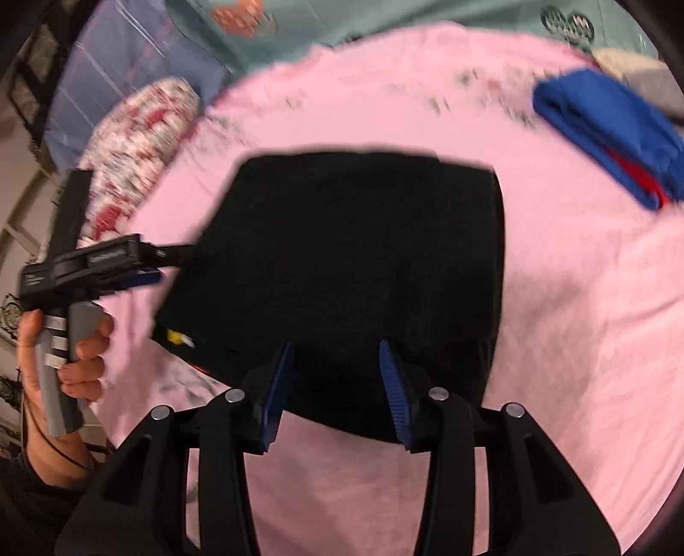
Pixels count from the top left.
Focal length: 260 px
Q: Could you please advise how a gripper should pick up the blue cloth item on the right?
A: Please pinch all of its layers together firmly and lift it slowly so that it keeps its shape.
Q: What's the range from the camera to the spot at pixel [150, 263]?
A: 15.8 cm
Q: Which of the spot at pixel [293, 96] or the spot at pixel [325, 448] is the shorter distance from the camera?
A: the spot at pixel [325, 448]
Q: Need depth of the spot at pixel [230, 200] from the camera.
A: 23.9 cm
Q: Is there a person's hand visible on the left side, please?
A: Yes, a person's hand can be seen on the left, holding a gripper handle.
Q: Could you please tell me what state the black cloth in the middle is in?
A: The black cloth is folded and lying flat.
